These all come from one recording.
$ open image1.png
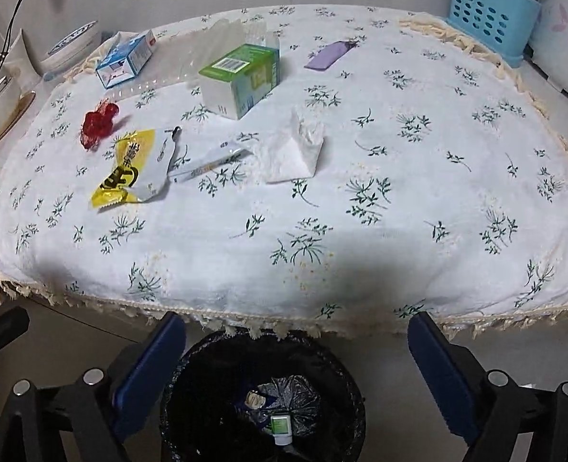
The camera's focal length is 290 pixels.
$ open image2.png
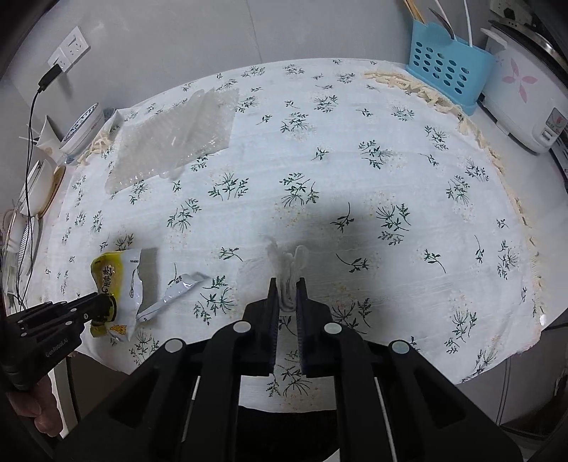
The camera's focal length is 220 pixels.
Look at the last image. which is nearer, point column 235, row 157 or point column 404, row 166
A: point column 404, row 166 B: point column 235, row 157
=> A
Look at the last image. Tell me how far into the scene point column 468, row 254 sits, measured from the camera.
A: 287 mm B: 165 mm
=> B
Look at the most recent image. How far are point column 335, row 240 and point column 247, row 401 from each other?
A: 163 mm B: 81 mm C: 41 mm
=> A
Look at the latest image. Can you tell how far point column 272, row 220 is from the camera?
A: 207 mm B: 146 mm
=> A
